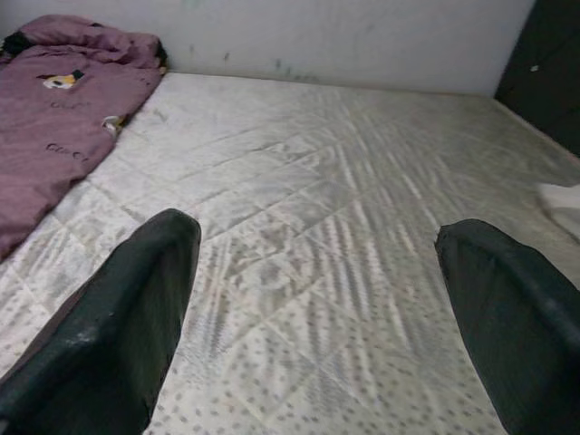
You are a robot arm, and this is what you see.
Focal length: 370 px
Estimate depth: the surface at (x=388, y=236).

Roughly 712 mm.

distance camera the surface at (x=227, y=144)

Roughly 944 mm.

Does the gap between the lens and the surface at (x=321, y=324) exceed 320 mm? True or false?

true

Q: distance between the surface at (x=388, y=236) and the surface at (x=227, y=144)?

Somewhere around 474 mm.

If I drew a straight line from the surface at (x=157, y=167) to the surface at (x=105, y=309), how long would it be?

Best guess: 824 mm.

